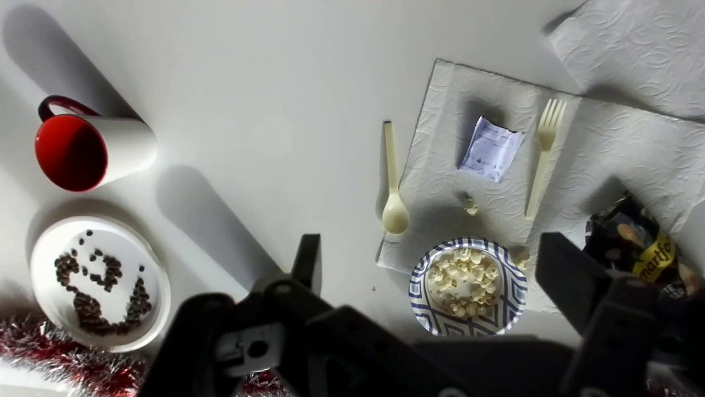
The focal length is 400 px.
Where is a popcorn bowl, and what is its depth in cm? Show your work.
Location: (493, 321)
Edges: (409, 286), (526, 286)
Size in pixels = 526 - 409 = 117 px
Actual size ≈ 14.7 cm
Depth = focal length × actual size / size in pixels = 400 × 14.7 / 117 = 50.3 cm
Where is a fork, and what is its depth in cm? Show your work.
Location: (547, 130)
Edges: (525, 216), (556, 99)
Size in pixels = √((556 - 525)² + (216 - 99)²) = 121 px
Actual size ≈ 14.7 cm
Depth = focal length × actual size / size in pixels = 400 × 14.7 / 121 = 48.6 cm
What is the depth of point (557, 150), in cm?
49.8
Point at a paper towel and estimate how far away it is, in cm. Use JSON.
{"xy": [630, 145], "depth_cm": 48.3}
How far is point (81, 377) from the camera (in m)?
0.622
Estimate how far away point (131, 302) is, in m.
0.628
